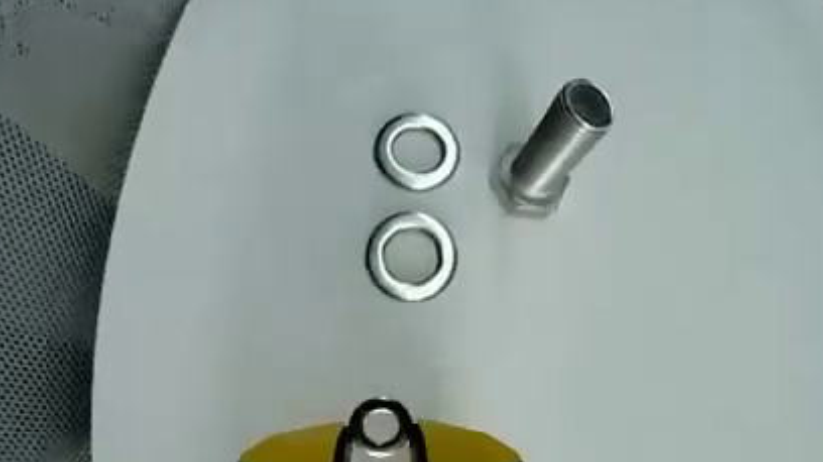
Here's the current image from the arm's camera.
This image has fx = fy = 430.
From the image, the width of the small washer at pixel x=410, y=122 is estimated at 3.6cm.
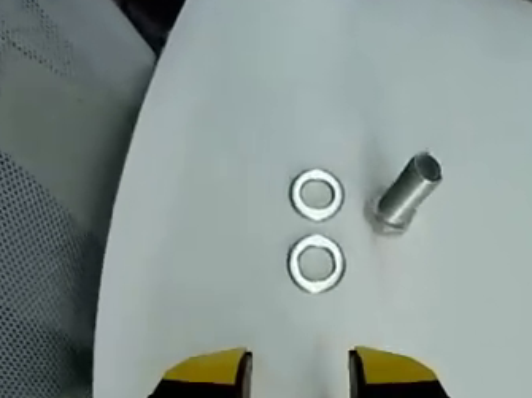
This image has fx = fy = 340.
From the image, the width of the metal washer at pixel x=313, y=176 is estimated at 3.4cm.
